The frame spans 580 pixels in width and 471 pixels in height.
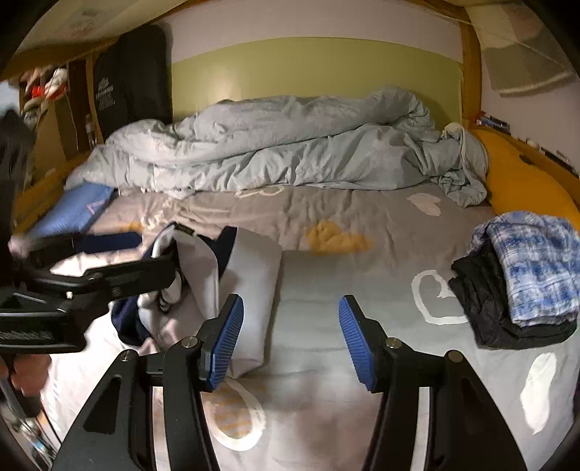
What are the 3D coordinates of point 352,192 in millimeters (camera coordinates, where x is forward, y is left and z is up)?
(607, -183, 142)

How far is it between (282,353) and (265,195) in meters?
0.452

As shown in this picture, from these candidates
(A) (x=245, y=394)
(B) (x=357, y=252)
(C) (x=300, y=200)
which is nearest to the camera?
(A) (x=245, y=394)

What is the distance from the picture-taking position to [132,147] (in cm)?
64.8

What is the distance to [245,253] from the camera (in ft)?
1.052

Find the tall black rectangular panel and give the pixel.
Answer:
(132, 79)

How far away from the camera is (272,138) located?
23.77 inches

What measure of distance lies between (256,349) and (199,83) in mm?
1092

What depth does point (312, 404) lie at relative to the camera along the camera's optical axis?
0.676 ft

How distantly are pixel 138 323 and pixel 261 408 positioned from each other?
0.588 ft

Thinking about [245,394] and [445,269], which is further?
[445,269]

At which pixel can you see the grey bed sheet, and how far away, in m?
(348, 217), 0.508 m

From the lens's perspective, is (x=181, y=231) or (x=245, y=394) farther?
(x=245, y=394)

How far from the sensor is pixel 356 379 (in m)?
0.225

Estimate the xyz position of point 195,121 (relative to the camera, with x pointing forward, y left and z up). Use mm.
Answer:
(643, 321, 420)

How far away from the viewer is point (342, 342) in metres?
0.270

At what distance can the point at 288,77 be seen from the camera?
767mm

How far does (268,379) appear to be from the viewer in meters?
0.236

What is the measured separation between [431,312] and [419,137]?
2.138ft
